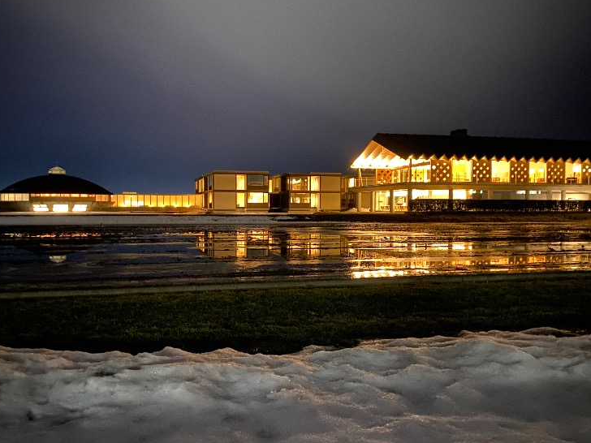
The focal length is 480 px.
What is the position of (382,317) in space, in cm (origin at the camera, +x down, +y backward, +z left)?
(131, -649, -119)

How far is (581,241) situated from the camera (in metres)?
18.4

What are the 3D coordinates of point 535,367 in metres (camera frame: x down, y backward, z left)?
(1.37, -4.46, -2.25)

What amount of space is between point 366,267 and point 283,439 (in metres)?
7.91

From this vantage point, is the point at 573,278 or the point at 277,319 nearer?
the point at 277,319

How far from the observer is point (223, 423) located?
349cm

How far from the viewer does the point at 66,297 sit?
7.43 meters

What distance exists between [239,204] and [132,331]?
59129 millimetres

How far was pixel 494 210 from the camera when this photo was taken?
132 feet

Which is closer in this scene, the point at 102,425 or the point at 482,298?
the point at 102,425

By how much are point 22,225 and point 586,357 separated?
2664 centimetres

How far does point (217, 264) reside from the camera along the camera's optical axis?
448 inches

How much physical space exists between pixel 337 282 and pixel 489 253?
24.1 feet

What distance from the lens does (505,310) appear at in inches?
272

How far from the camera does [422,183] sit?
152 feet

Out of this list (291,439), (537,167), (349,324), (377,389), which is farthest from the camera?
(537,167)

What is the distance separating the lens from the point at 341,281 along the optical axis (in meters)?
8.50

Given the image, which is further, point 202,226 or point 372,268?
point 202,226

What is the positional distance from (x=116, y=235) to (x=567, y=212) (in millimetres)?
35970

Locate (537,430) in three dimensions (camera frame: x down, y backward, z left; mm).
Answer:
(1497, -3412, -1730)

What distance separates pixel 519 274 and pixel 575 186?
4830cm

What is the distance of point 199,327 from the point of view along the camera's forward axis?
19.6ft

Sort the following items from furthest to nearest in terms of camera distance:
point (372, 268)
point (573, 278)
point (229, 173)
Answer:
1. point (229, 173)
2. point (372, 268)
3. point (573, 278)
